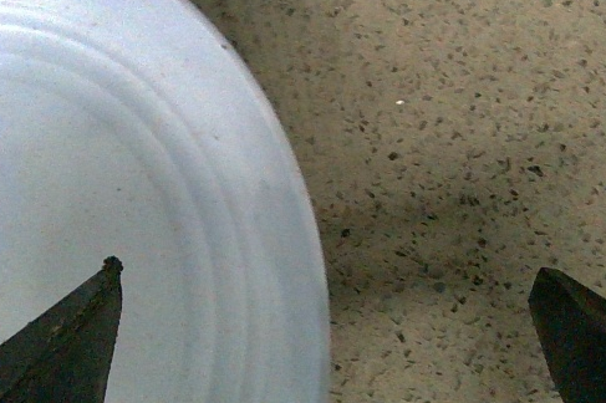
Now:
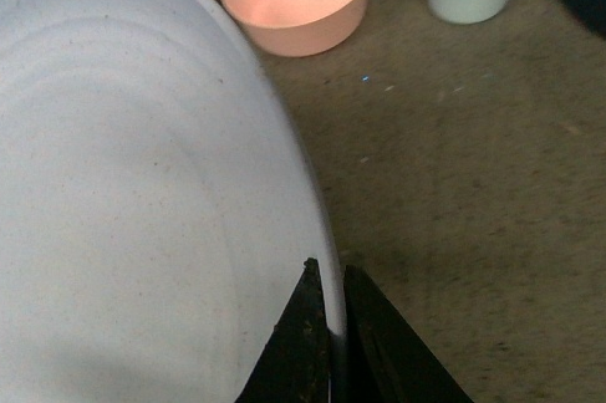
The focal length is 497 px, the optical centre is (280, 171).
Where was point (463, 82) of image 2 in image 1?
out of view
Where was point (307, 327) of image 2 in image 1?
on the gripper
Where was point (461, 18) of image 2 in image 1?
out of view
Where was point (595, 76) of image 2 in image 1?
out of view
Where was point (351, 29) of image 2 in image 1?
out of view
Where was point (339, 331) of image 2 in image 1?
on the gripper
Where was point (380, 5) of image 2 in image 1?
out of view
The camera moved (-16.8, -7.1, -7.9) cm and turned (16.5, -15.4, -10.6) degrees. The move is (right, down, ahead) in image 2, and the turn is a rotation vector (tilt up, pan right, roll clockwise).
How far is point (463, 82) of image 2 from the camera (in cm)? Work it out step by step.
In image 1: out of view, so can't triangulate
Depth by eye ≈ 33.9 cm
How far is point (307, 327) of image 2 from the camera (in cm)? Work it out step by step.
In image 1: it moves with the camera, so can't triangulate
Depth by eye ≈ 7.8 cm
